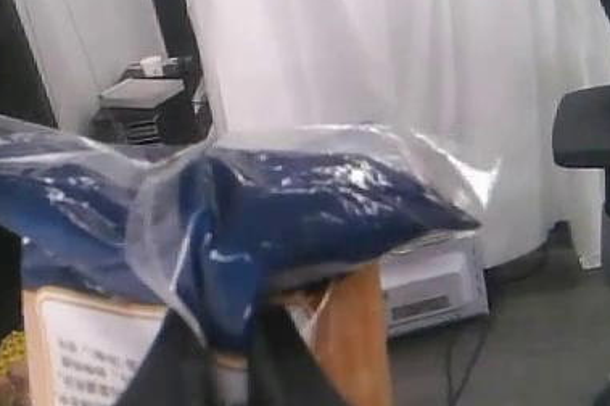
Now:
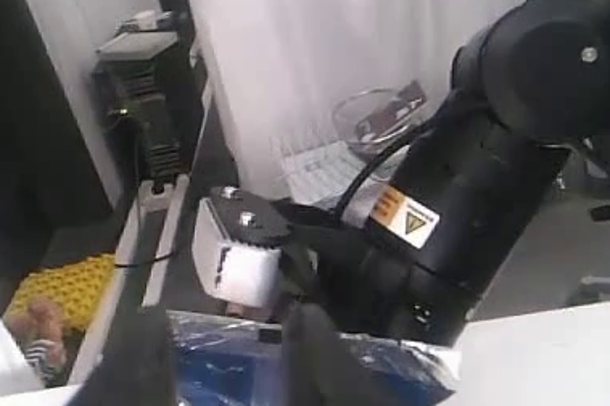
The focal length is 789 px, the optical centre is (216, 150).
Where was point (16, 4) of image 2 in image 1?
[19, 44]
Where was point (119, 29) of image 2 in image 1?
[124, 74]
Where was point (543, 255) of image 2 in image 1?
[565, 344]
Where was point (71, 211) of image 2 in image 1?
hidden
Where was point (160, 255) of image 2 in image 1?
hidden
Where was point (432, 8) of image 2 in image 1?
[455, 75]
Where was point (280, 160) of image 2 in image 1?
hidden
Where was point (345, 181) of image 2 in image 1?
hidden
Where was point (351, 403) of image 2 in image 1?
on the gripper
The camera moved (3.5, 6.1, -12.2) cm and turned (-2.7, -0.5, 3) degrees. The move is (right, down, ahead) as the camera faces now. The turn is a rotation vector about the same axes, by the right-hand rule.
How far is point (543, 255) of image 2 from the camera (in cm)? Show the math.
In image 1: (565, 344)
Lens distortion: small
With the camera's turn undone = (565, 344) rotated by (2.7, 0.5, -3) degrees = (578, 287)
Shift in x = 578 - 543 = 35 px
Pixels from centre = 578 - 216 = 362 px
Depth = (focal length * move right - pixels from centre * move ahead) / shift = (789 * 3.5 - 362 * (-12.2)) / 35 = (2761.5 - (-4416.4)) / 35 = 7177.9 / 35 = 205.1 cm
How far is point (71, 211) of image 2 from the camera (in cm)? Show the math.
In image 1: hidden, so can't triangulate
Depth by eye: about 293.8 cm
